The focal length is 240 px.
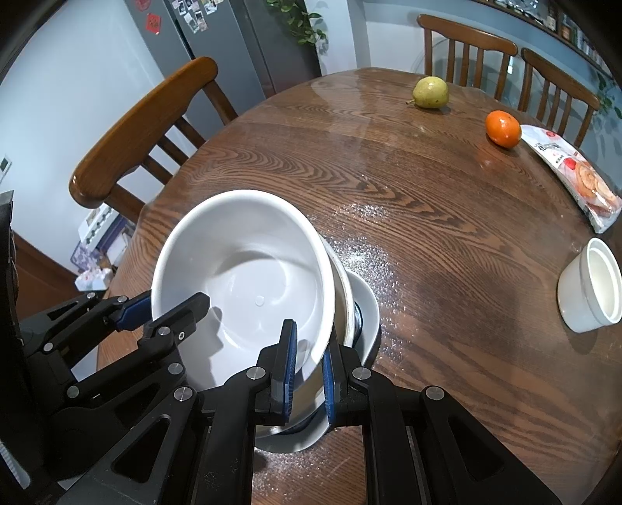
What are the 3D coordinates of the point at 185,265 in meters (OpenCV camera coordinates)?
(-0.082, 0.000, 0.146)

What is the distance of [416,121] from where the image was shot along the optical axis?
0.283 meters

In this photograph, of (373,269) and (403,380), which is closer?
(403,380)

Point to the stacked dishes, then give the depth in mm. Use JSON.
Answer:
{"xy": [362, 307], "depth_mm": 162}

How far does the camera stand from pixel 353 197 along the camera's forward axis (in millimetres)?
236

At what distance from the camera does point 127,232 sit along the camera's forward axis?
3.821 ft

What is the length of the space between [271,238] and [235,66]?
1149mm

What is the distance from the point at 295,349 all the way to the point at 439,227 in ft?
0.594

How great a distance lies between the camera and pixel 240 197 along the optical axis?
0.124 meters

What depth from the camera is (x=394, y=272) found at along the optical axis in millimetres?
193

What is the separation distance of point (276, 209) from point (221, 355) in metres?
0.107

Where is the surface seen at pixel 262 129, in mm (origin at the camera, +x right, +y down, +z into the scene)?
(-73, -219, 336)

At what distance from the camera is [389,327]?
0.174 metres

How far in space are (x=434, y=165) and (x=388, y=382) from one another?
10.22 inches

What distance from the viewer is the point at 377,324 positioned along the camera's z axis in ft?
0.489

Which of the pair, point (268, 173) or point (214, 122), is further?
point (214, 122)

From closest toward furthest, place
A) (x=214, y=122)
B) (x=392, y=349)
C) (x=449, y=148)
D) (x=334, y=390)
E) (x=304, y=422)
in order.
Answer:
(x=334, y=390)
(x=304, y=422)
(x=392, y=349)
(x=449, y=148)
(x=214, y=122)

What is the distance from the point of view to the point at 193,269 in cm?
15.1
